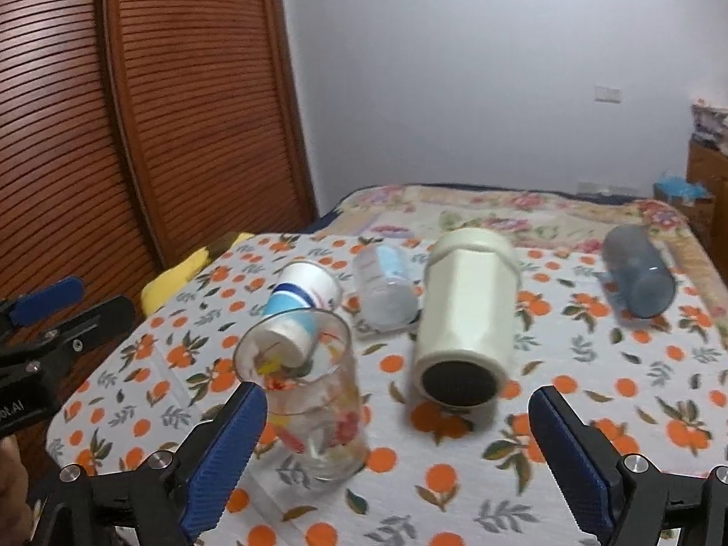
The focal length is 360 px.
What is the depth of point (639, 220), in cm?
108.6
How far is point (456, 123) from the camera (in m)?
1.986
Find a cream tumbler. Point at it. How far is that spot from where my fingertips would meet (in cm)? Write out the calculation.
Where the fingertips would meet: pixel (400, 387), depth ≈ 12.9 cm
Cream tumbler: pixel (464, 350), depth ≈ 22.2 cm
Ahead = object depth - fingertip depth = 22.2 - 12.9 = 9.3 cm
Right of the fingertips ≈ 4.1 cm
Down from the fingertips ≈ 0.2 cm
Distance = sqrt(ahead^2 + right^2 + down^2) = sqrt(9.3^2 + 4.1^2 + 0.2^2) = 10.2 cm
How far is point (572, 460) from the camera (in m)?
0.078
